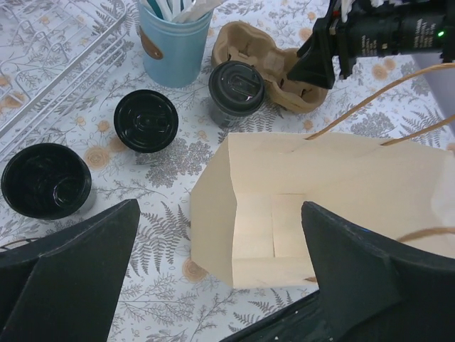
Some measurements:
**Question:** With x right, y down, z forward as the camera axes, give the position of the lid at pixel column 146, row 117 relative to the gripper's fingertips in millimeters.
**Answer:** (-109, -100, 258)

